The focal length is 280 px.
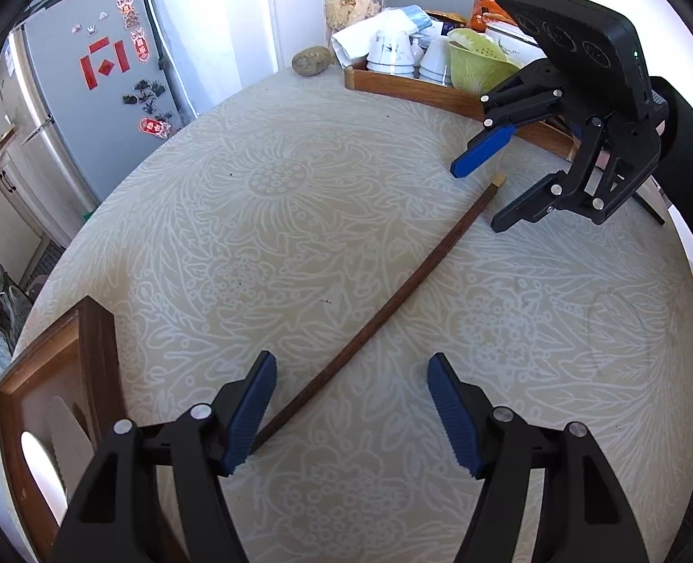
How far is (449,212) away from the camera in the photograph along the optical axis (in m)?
0.17

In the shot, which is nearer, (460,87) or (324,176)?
(324,176)

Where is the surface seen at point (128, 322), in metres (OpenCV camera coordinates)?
(-0.137, 0.026, 0.137)

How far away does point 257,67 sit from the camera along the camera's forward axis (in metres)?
0.60

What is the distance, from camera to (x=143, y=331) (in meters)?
0.14

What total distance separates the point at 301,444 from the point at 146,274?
145 mm

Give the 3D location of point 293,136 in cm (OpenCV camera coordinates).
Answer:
(-4.8, -13.1, 22.8)

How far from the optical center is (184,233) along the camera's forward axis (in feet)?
0.56

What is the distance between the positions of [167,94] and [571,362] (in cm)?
97.8

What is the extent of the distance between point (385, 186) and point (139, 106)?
77.2 cm

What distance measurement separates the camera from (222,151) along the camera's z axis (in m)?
0.23

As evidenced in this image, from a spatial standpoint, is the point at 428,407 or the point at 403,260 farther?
the point at 403,260

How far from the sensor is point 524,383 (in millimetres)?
113

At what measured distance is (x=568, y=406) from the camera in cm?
10.3

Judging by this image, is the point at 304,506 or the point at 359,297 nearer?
the point at 304,506

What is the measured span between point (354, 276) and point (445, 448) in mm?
96

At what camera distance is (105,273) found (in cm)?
15.9

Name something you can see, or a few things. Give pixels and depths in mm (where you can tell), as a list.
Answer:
- long dark wooden chopstick (389, 305): 139 mm
- jar (352, 6)
- stone (311, 61): 301 mm
- dark wooden tray (98, 347)
- patterned table (305, 208): 176 mm
- grey fridge (98, 93)
